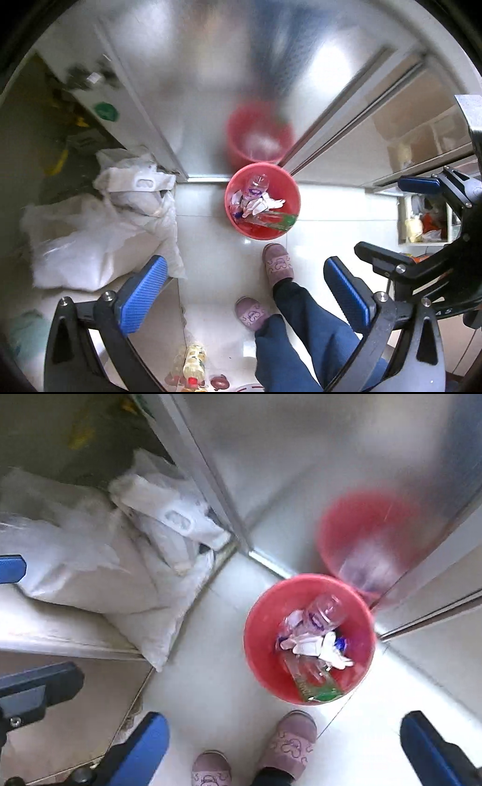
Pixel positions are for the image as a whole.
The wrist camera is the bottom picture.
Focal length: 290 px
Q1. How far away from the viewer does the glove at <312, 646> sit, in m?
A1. Roughly 0.503 m.

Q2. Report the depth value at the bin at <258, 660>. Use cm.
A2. Approximately 48.2 cm.

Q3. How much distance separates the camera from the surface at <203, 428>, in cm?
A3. About 26.1 cm from the camera.

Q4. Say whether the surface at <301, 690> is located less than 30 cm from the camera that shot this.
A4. No

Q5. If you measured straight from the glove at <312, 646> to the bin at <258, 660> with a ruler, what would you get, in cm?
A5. It's about 10.4 cm.

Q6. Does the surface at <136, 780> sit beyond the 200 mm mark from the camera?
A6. No

